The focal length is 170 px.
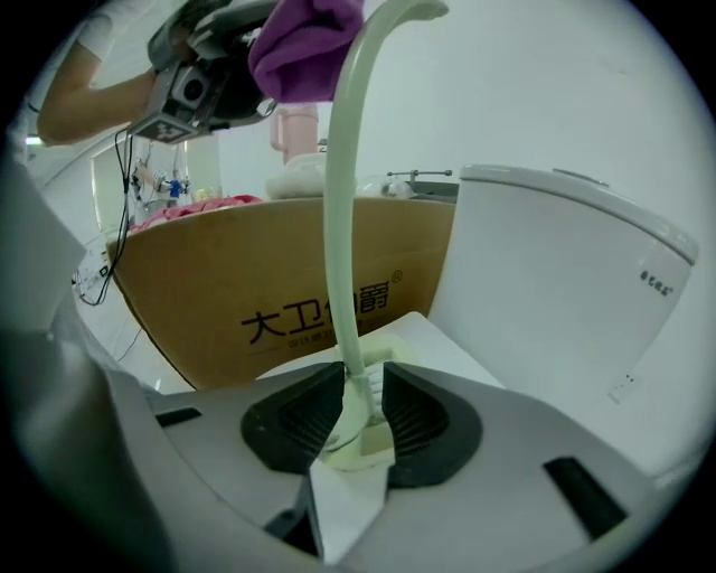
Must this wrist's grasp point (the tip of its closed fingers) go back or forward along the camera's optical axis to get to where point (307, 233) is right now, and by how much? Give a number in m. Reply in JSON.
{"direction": "forward", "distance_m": 0.165}

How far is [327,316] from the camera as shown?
0.368m

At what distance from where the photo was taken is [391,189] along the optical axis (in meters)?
0.417

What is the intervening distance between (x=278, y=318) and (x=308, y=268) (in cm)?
12.2

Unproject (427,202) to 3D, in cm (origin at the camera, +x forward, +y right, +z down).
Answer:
(35.3, 15.4, -18.3)

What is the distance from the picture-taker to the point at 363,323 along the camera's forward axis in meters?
0.441

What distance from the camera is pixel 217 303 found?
9.68 inches

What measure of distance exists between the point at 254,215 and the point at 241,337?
239 millimetres

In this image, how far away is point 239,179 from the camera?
1.351 metres

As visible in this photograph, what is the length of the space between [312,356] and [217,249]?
0.231 metres

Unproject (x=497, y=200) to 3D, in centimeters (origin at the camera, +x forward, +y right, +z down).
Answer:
(18.6, 19.3, -11.4)

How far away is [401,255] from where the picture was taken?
0.396m

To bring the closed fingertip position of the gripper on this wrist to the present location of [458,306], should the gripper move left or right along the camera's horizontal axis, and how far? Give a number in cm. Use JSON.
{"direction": "right", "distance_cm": 18.9}

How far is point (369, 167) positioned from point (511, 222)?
91.2 centimetres

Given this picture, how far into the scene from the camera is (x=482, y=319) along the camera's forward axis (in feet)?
0.798

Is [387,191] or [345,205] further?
[387,191]

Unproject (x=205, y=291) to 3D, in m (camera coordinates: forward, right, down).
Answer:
(0.228, -0.267, 0.017)

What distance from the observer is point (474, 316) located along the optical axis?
25.8 centimetres

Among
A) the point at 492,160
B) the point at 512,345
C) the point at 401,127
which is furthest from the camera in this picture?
the point at 401,127

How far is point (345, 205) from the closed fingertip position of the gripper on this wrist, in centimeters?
9.4

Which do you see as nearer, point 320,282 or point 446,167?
point 320,282

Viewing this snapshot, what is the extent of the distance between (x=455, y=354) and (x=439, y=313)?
0.323 ft

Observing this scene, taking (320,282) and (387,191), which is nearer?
(320,282)

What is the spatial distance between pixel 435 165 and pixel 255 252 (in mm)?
612

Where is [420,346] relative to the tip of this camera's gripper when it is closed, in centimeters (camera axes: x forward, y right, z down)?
(16.8, 11.0, 6.1)

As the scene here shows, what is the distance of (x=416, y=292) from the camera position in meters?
0.478

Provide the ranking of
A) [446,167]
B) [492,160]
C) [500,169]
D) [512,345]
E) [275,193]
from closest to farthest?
[500,169], [512,345], [275,193], [492,160], [446,167]
